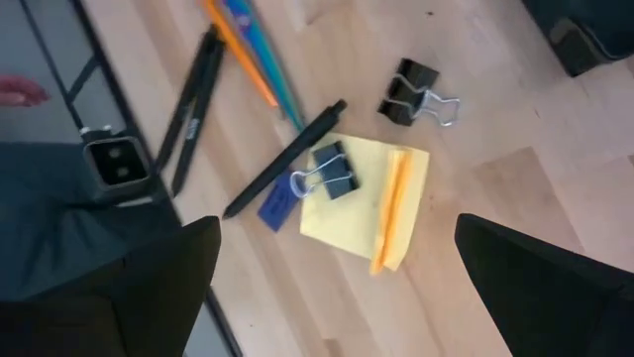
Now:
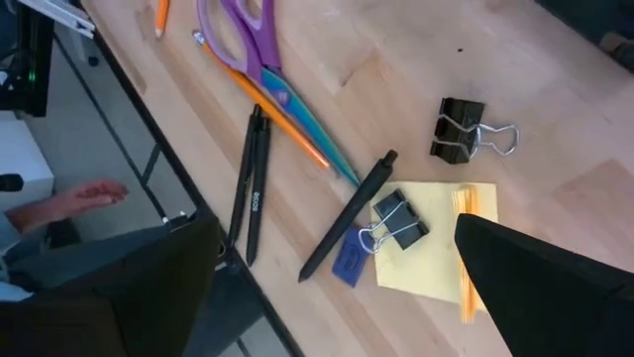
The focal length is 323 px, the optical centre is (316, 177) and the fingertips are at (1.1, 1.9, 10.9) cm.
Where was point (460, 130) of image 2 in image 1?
[411, 91]
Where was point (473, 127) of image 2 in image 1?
[423, 89]
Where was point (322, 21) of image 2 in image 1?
out of view
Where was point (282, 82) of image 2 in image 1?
[247, 6]
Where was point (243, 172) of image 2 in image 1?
[184, 95]
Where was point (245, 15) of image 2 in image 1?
out of view
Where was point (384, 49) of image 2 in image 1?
out of view
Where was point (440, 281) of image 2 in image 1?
[359, 236]
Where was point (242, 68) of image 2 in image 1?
out of view
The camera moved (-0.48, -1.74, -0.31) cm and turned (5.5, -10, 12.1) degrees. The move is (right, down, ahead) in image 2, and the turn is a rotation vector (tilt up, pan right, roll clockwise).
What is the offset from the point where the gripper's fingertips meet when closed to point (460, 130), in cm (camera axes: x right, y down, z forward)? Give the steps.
Match in image 1: (411, 91)
Lens distortion: small
With the camera's turn undone = (411, 91) rotated by (-5.5, 10, -12.1) degrees = (454, 94)
Disparity in y = 94 - 130 = -36 px
Pixels from centre = 94 - 177 = -83 px
Depth = (focal length · move down - pixels from centre · move ahead) / disparity = (323 · (-1.74) - (-83) · (-0.31)) / (-36) = (-562.02 - 25.73) / (-36) = -587.75 / (-36) = 16.3 cm
Right of the camera = (x - centre x) · depth / focal length = (460 - 316) · 16.3 / 323 = 7.3 cm
Down from the camera = (y - centre y) · depth / focal length = (130 - 177) · 16.3 / 323 = -2.4 cm
From the fingertips = (right, down, depth) - fingertips = (7.3, -2.4, 16.3) - (1.1, 1.9, 10.9) = (6.2, -4.3, 5.4) cm
Between the fingers? no
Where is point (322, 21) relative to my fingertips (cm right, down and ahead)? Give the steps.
Match in image 1: out of view, so can't triangulate
Depth by eye ≈ 21.2 cm
Right of the camera = (x - centre x) · depth / focal length = (322 - 316) · 21.2 / 323 = 0.4 cm
Down from the camera = (y - centre y) · depth / focal length = (21 - 177) · 21.2 / 323 = -10.2 cm
From the fingertips = (right, down, depth) - fingertips = (0.4, -10.2, 21.2) - (1.1, 1.9, 10.9) = (-0.7, -12.1, 10.3) cm
Between the fingers? no
